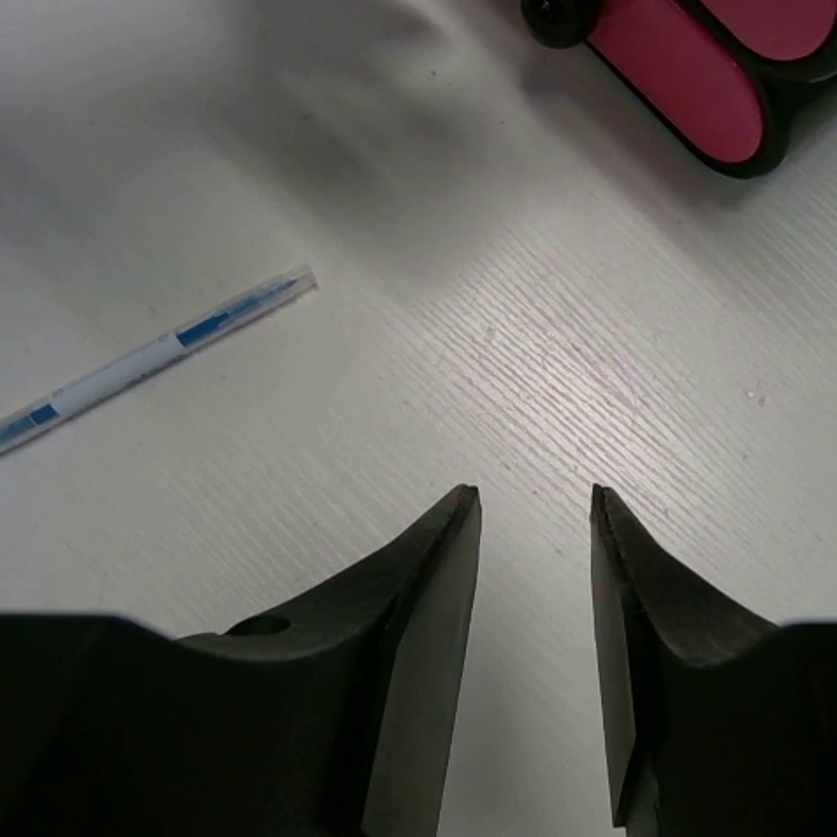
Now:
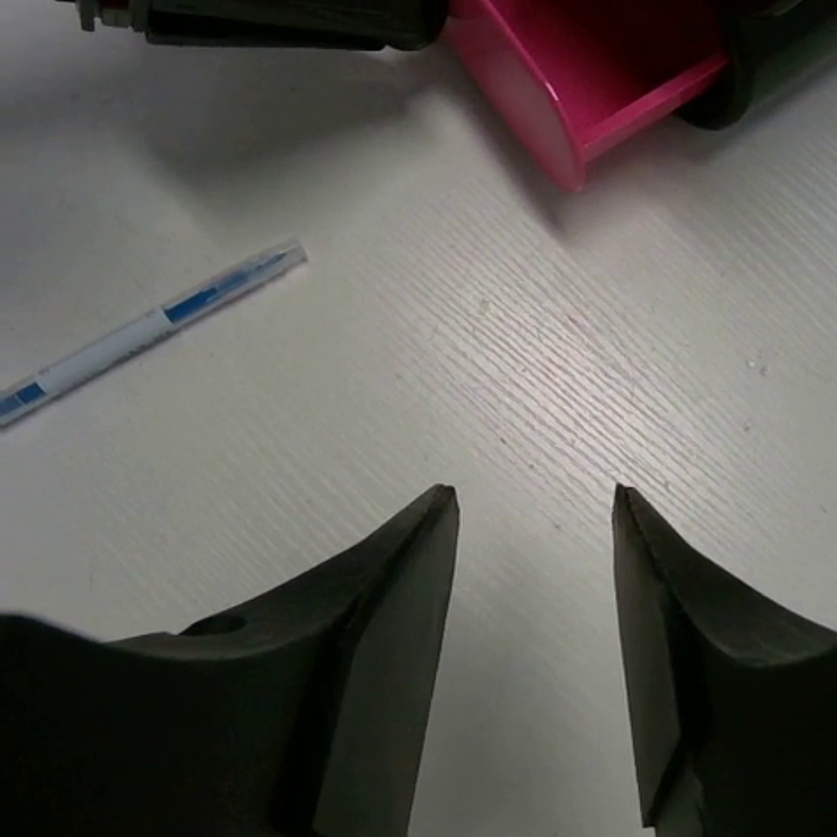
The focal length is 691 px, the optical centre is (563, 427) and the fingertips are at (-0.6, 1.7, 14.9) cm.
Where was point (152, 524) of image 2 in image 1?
[161, 545]
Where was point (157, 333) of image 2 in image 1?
[169, 356]
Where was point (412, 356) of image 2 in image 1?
[419, 382]
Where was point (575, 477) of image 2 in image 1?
[577, 503]
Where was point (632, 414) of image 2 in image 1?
[633, 441]
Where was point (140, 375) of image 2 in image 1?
[152, 397]
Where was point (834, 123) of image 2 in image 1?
[836, 160]
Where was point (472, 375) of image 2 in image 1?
[477, 402]
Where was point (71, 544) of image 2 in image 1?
[81, 562]
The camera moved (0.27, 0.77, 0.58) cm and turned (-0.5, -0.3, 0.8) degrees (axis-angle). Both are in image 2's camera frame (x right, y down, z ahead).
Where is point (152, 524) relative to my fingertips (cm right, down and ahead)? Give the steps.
Match in image 1: (161, 545)
Lens distortion: small
Corrected for the turn = (161, 545) rotated by (0.5, 0.3, -0.8) degrees = (168, 544)
Parallax in y = 544 − 524 = 20 px
Pixels from centre = 544 − 427 = 117 px
Depth = (focal length × move down − pixels from centre × move ahead) / parallax = (691 × 0.77 − 117 × 0.58) / 20 = (532.07 − 67.86) / 20 = 464.21 / 20 = 23.2 cm
Right of the camera ≈ -14.0 cm
Down from the camera ≈ 3.3 cm
From the fingertips = (right, down, depth) − fingertips = (-14.0, 3.3, 23.2) − (-0.6, 1.7, 14.9) = (-13.4, 1.6, 8.3) cm
Between the fingers? no
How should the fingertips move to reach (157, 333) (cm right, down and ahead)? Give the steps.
Match in image 1: (169, 356)
Lens distortion: small
Corrected for the turn = (169, 356) rotated by (0.5, 0.3, -0.8) degrees = (172, 356)
Parallax in y = 356 − 333 = 23 px
Pixels from centre = 356 − 427 = -71 px
Depth = (focal length × move down − pixels from centre × move ahead) / parallax = (691 × 0.77 − (-71) × 0.58) / 23 = (532.07 − (-41.18)) / 23 = 573.25 / 23 = 24.9 cm
Right of the camera ≈ -14.8 cm
Down from the camera ≈ -3.4 cm
From the fingertips = (right, down, depth) − fingertips = (-14.8, -3.4, 24.9) − (-0.6, 1.7, 14.9) = (-14.2, -5.1, 10.0) cm
Between the fingers? no
